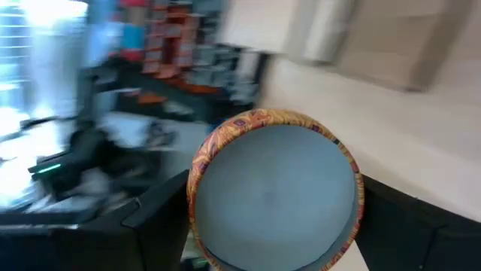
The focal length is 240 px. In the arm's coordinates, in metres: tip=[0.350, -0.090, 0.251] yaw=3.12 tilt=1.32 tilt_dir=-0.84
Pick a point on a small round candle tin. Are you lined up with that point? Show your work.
Small round candle tin: pixel (274, 199)
Where the gripper would land if it went straight down: right of the image
Error right in the image ≈ 0.017 m, ignoring height (the point only appears left of the landing spot because of the viewpoint)
Error up in the image ≈ -0.013 m
Image right, in the arm's axes = (cos(yaw), sin(yaw)) = (cos(3.12), sin(3.12)) = (-1.000, 0.022)
Image up, in the arm's axes = (-sin(yaw), cos(yaw)) = (-0.022, -1.000)
Move = error right × image right + error up × image up = 0.017 × (-1.000, 0.022) + (-0.013) × (-0.022, -1.000) = (-0.017, 0.013) m
Goal = tip + move = (0.350, -0.090) + (-0.017, 0.013) = (0.333, -0.077) m
Distance to move = √((-0.017)² + 0.013²) = 0.021 m
Lined up (within 0.02 m)? 0.021 ≥ 0.02, so no
